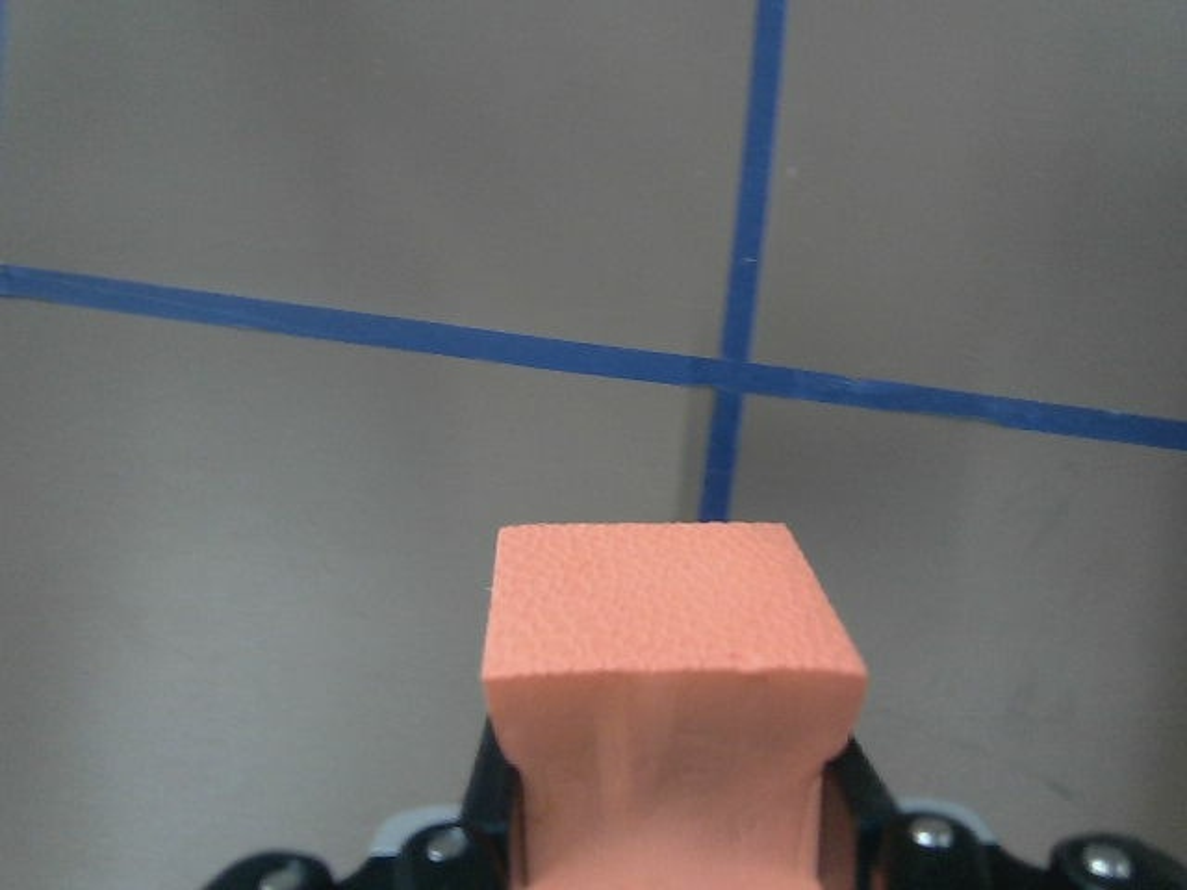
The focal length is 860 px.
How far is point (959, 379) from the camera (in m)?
0.283
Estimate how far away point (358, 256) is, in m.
0.272
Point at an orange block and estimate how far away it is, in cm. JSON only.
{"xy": [674, 672], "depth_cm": 13.5}
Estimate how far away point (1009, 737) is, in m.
0.287
